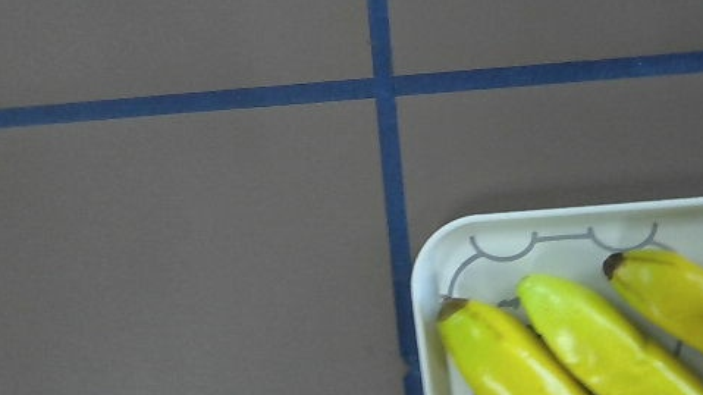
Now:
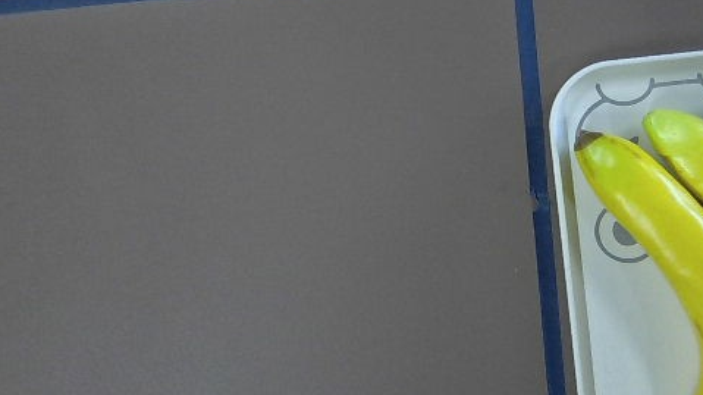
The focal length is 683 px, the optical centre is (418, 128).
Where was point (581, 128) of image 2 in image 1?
[453, 287]
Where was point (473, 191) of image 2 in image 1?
[333, 353]
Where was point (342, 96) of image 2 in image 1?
[191, 242]
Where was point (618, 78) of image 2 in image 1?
[495, 231]
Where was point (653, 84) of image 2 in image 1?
[536, 238]
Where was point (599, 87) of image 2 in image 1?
[473, 240]
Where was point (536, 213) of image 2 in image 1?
[407, 378]
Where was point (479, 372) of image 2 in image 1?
out of view
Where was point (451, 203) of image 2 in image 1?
[309, 366]
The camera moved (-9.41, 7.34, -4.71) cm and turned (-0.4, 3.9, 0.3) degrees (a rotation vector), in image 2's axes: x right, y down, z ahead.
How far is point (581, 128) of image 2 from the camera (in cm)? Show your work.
Same point in image 1: (453, 287)
Lens distortion: small
Corrected for the turn = (453, 287) rotated by (0.4, -3.9, -0.3) degrees = (407, 282)
Disparity in x = 407 − 581 = -174 px
Pixels from centre = 407 − 418 = -11 px
Depth = (focal length × move right − pixels from centre × move ahead) / disparity = (683 × (-9.41) − (-11) × (-4.71)) / (-174) = (-6427.03 − 51.81) / (-174) = -6478.84 / (-174) = 37.2 cm
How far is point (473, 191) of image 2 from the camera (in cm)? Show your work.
Same point in image 1: (333, 353)
Lens distortion: small
Corrected for the turn = (333, 353) rotated by (0.4, -3.9, -0.3) degrees = (287, 351)
Disparity in x = 287 − 473 = -186 px
Pixels from centre = 287 − 418 = -131 px
Depth = (focal length × move right − pixels from centre × move ahead) / disparity = (683 × (-9.41) − (-131) × (-4.71)) / (-186) = (-6427.03 − 617.01) / (-186) = -7044.04 / (-186) = 37.9 cm
